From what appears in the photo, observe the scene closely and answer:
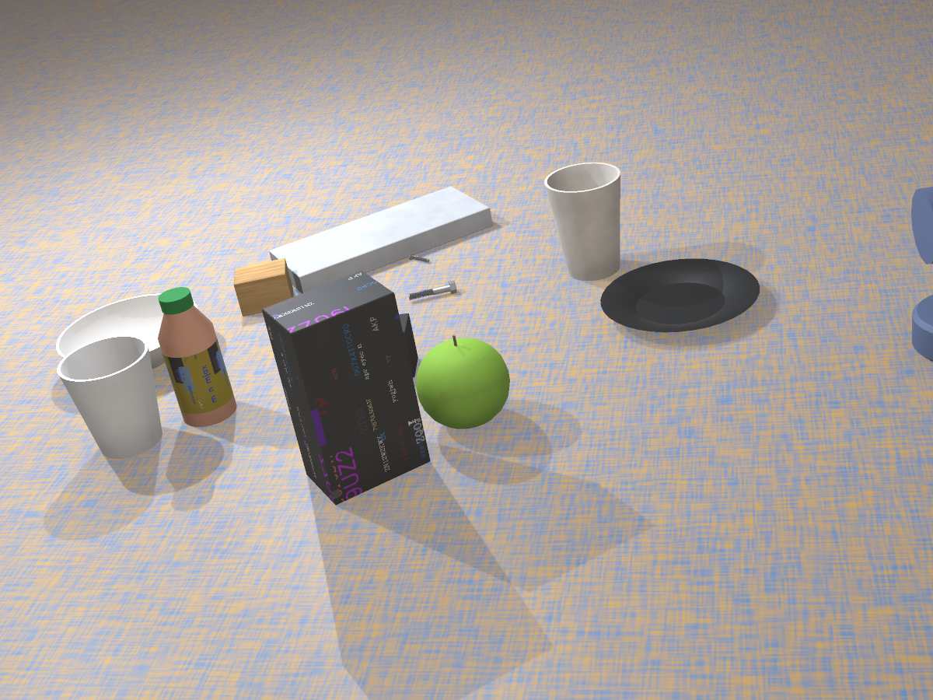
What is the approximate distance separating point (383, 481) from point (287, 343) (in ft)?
0.515

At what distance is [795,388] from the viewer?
43.87 inches

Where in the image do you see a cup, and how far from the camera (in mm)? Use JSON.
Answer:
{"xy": [116, 396], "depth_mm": 1159}

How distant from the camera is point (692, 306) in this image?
4.152 ft

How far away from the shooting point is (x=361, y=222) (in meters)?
1.544

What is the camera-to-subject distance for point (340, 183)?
1744mm

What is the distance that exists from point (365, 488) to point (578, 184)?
46.1cm

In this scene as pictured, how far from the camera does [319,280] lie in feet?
4.752

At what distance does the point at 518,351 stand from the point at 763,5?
116.2cm

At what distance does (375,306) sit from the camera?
1026 millimetres

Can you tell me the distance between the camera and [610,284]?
1.314 m

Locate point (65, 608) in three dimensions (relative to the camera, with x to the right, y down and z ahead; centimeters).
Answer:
(-31.6, 20.4, 101.2)

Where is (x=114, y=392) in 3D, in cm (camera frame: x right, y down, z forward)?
(-31.7, 3.8, 115.6)

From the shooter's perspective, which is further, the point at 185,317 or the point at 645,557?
the point at 185,317

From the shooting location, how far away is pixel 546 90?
76.65 inches

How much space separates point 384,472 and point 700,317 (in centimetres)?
36.2

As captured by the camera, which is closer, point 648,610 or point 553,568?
point 648,610

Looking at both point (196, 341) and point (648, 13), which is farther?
point (648, 13)
